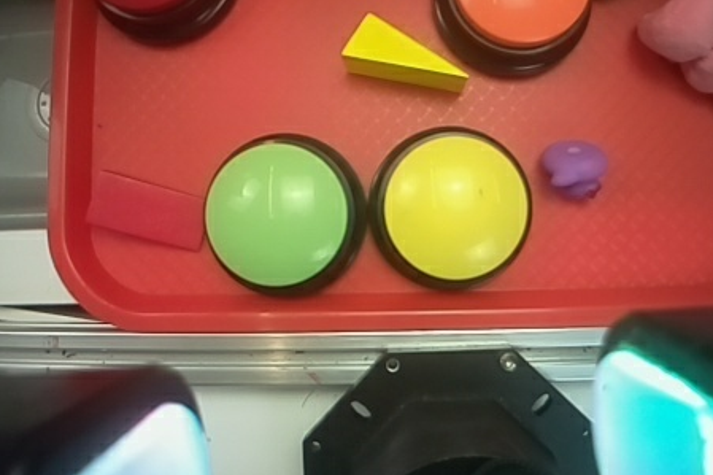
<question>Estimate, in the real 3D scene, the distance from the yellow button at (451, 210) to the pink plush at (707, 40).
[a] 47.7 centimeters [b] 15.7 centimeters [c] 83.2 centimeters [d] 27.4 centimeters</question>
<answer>[b]</answer>
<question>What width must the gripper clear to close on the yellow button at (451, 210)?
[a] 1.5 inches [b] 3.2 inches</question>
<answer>[b]</answer>
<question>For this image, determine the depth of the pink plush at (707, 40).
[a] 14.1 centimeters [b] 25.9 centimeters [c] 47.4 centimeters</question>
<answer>[b]</answer>
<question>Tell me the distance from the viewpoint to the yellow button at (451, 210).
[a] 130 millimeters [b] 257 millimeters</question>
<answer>[b]</answer>
